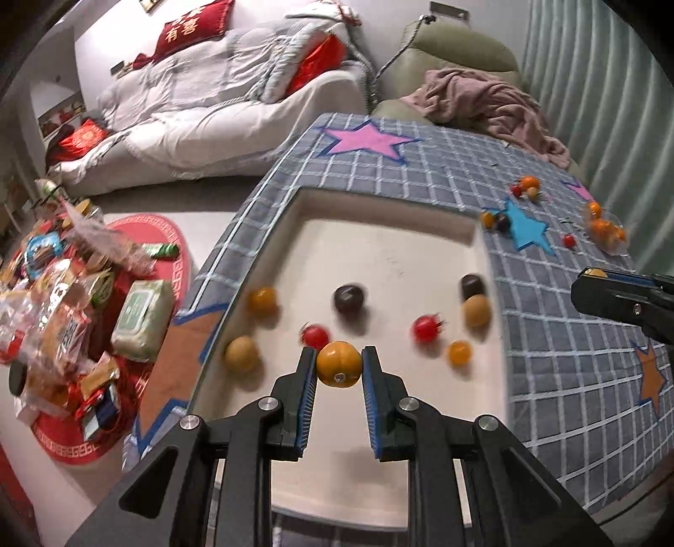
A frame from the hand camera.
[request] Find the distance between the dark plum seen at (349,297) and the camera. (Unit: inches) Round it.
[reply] around 8 in
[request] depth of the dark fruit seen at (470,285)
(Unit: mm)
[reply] around 212 mm
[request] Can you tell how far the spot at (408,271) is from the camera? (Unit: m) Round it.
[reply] around 0.24 m
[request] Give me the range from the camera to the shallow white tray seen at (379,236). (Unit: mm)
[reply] around 273 mm
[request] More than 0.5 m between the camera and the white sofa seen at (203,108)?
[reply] yes
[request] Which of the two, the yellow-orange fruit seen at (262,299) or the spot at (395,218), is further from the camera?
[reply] the spot at (395,218)
